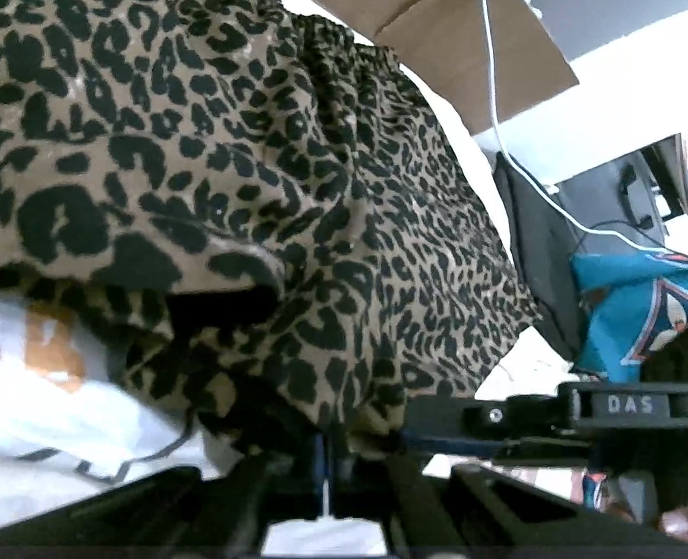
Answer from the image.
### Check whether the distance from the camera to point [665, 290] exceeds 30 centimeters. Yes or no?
Yes

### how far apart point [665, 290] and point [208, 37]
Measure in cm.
Roughly 79 centimeters

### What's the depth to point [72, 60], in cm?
Roughly 15 centimeters

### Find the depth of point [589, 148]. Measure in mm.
Roughly 712 millimeters

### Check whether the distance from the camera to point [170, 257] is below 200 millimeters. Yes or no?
Yes

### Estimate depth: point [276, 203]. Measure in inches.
Roughly 9 inches

